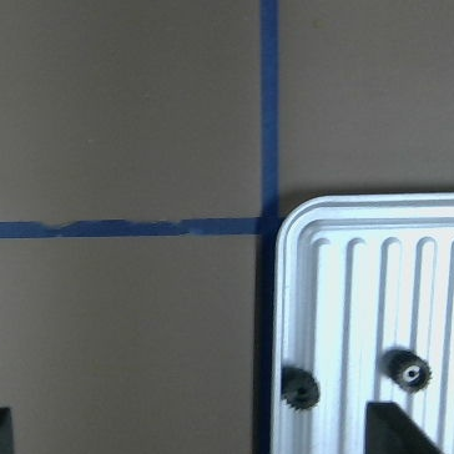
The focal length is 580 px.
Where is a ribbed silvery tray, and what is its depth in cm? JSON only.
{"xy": [432, 275], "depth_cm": 33.9}
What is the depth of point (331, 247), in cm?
33.9
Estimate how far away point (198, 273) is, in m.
0.345
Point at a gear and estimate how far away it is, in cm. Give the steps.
Position in the image: (298, 384)
Endpoints: (299, 368), (299, 409)
Size in the image = 409 − 368 = 41 px
Real size ≈ 2.3 cm
Depth = focal length × real size ÷ size in the image = 580 × 2.3 ÷ 41 = 32.5 cm
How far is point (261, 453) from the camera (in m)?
0.358
